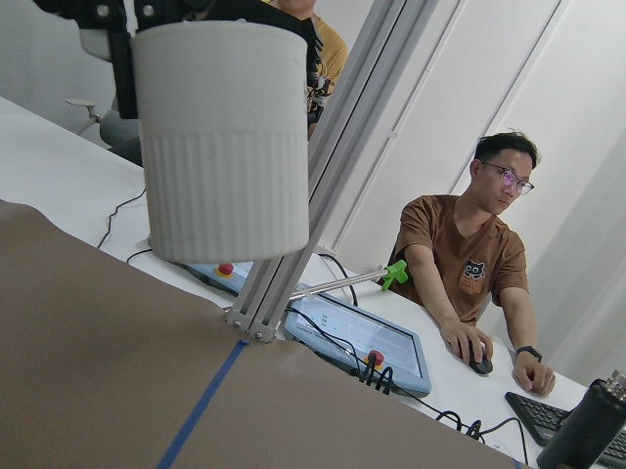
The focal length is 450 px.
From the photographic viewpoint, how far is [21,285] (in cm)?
49.7

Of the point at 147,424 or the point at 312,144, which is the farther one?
the point at 312,144

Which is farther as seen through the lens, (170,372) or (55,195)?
(55,195)

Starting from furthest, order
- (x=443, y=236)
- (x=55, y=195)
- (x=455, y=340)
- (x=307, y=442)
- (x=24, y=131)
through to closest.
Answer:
(x=443, y=236)
(x=24, y=131)
(x=455, y=340)
(x=55, y=195)
(x=307, y=442)

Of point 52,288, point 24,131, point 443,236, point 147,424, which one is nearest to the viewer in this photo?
point 147,424

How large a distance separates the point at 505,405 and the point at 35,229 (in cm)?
94.5

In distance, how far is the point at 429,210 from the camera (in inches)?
61.26

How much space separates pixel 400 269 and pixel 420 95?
55.77 inches

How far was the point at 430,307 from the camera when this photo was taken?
1.269 m

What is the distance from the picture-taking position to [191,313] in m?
0.589

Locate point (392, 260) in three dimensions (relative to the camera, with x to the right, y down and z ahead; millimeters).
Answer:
(278, 97, 1602)

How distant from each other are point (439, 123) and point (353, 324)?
1703 mm

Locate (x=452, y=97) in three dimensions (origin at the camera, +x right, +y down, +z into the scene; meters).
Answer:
(0.705, -0.694, 2.309)

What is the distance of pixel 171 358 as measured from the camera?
49.9cm

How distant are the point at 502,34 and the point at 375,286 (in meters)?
1.625

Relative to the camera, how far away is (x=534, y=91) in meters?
2.246

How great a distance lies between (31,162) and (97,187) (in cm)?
14.9

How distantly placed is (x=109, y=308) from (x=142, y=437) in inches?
7.31

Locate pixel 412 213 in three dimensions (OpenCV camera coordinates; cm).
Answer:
(33.8, -6.7, 156.0)

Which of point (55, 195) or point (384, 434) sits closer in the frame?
point (384, 434)

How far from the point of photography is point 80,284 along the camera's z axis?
0.544 m

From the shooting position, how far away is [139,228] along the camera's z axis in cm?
97.9

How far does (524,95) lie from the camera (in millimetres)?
2257
